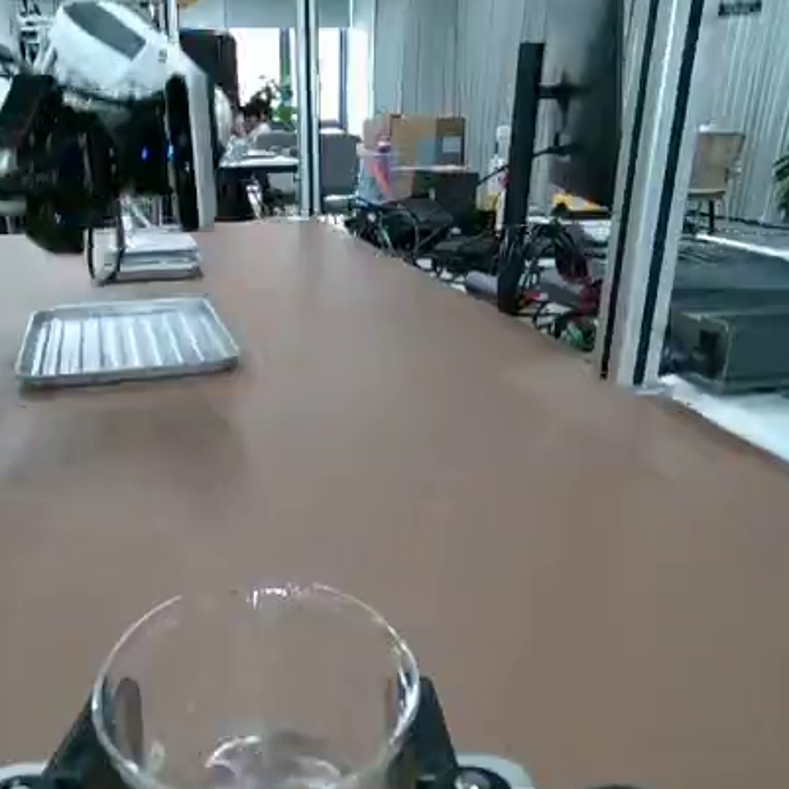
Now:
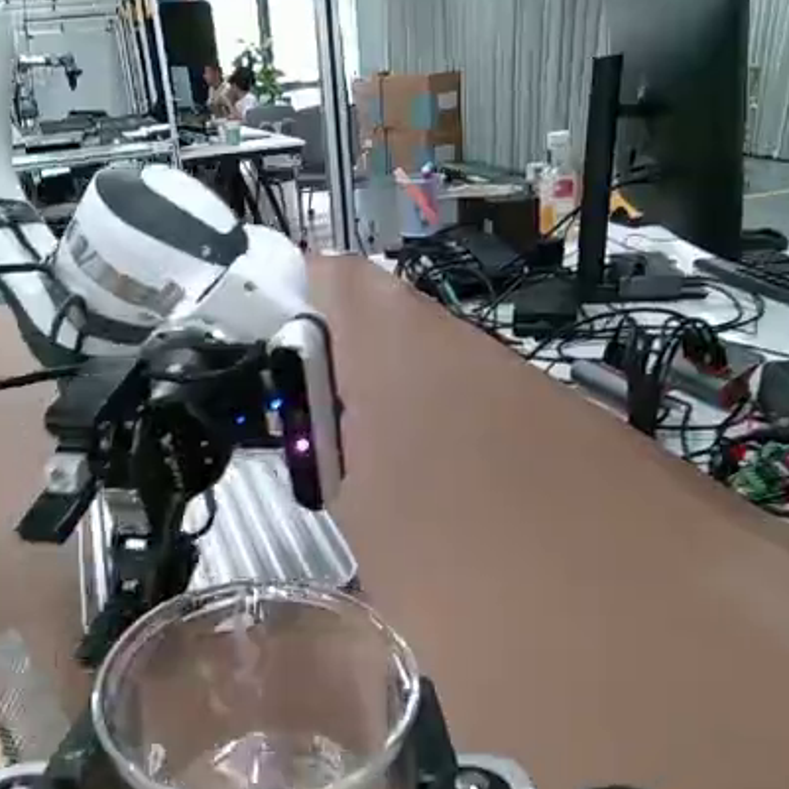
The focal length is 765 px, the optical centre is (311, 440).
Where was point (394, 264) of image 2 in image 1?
[349, 227]
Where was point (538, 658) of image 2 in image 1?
[358, 398]
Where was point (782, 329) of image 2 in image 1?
hidden
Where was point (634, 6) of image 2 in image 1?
[555, 4]
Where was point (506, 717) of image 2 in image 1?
[320, 419]
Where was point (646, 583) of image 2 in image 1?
[460, 373]
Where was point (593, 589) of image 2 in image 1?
[418, 374]
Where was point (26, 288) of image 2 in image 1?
out of view
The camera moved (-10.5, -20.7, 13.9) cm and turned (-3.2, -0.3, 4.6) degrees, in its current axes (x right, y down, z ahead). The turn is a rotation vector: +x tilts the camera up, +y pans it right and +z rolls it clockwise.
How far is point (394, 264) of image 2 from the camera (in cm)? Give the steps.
Match in image 1: (349, 227)
Lens distortion: small
Without the rotation = (349, 227) rotated by (3.2, 0.3, -4.6) degrees = (334, 178)
Shift in y = 178 - 264 = -86 px
Pixels from centre = 178 - 440 = -262 px
Depth = (focal length * move down - pixels from centre * move ahead) / shift = (765 * (-20.7) - (-262) * 13.9) / (-86) = (-15835.5 - (-3641.8)) / (-86) = -12193.7 / (-86) = 141.8 cm
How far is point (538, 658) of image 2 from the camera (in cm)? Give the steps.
Match in image 1: (358, 398)
Lens distortion: small
Without the rotation = (358, 398) rotated by (3.2, 0.3, -4.6) degrees = (357, 351)
Shift in y = 351 - 658 = -307 px
Pixels from centre = 351 - 440 = -89 px
Depth = (focal length * move down - pixels from centre * move ahead) / shift = (765 * (-20.7) - (-89) * 13.9) / (-307) = (-15835.5 - (-1237.1)) / (-307) = -14598.4 / (-307) = 47.6 cm
